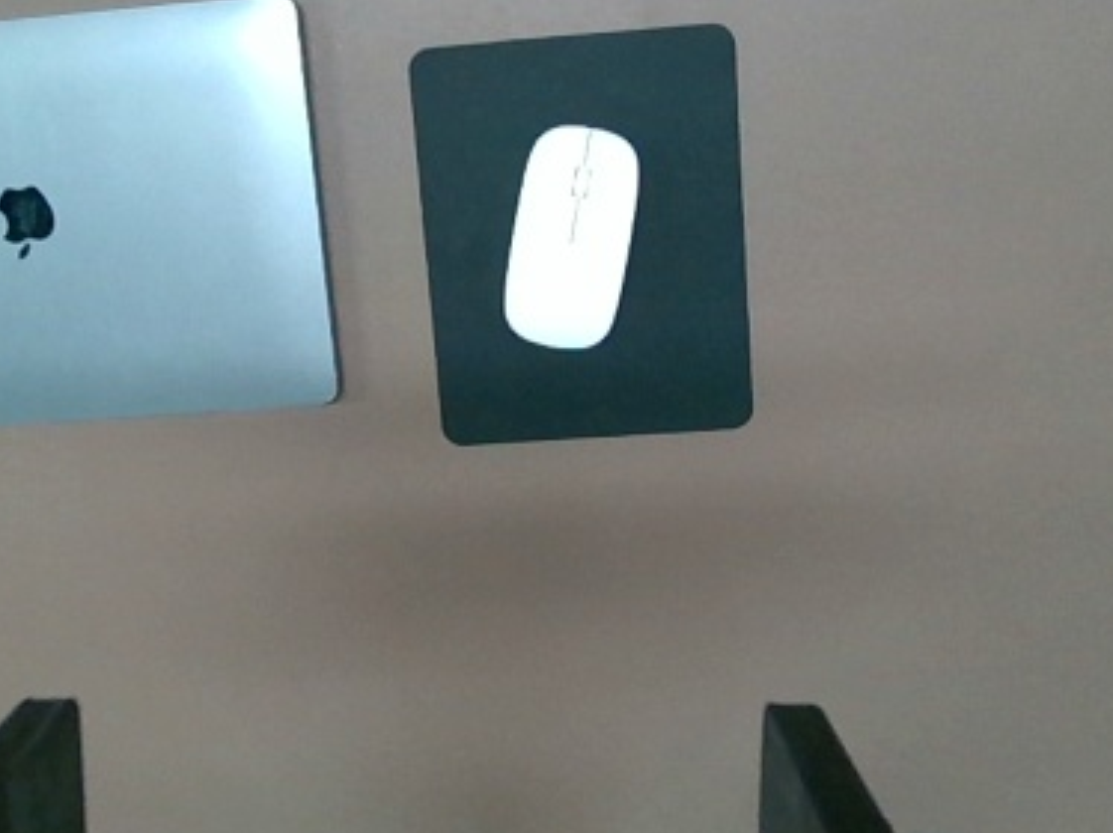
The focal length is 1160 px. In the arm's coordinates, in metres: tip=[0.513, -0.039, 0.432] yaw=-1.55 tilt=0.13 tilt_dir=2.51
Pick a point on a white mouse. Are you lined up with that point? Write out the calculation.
White mouse: at (569, 245)
Going straight down, the gripper lands at: (546, 252)
Gap right in the image ≈ 0.012 m
Gap up in the image ≈ 0.004 m
Image right, in the arm's axes = (cos(yaw), sin(yaw)) = (cos(-1.55), sin(-1.55)) = (0.021, -1.000)
Image up, in the arm's axes = (-sin(yaw), cos(yaw)) = (1.000, 0.021)
Move = gap right × image right + gap up × image up = 0.012 × (0.021, -1.000) + 0.004 × (1.000, 0.021) = (0.004, -0.012) m
Goal = tip + move = (0.513, -0.039) + (0.004, -0.012) = (0.517, -0.051) m
Distance to move = √(0.004² + (-0.012)²) = 0.013 m
Lined up (within 0.02 m)? 0.013 < 0.02, so yes
